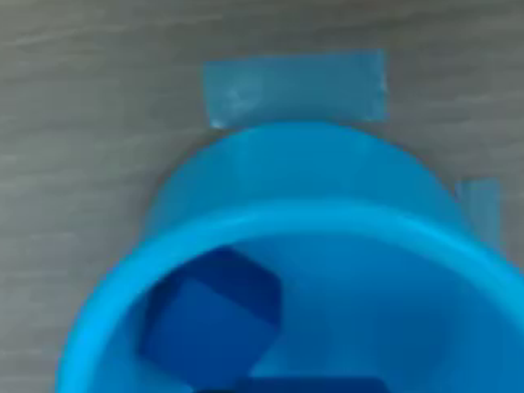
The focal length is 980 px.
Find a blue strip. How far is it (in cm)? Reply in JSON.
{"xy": [315, 87], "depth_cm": 24.2}
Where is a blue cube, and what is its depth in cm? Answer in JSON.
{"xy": [213, 313], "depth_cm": 23.3}
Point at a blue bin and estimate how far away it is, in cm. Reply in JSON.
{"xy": [397, 298], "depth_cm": 25.1}
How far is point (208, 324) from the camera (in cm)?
23.4
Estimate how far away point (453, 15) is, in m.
0.232
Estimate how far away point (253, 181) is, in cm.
19.7
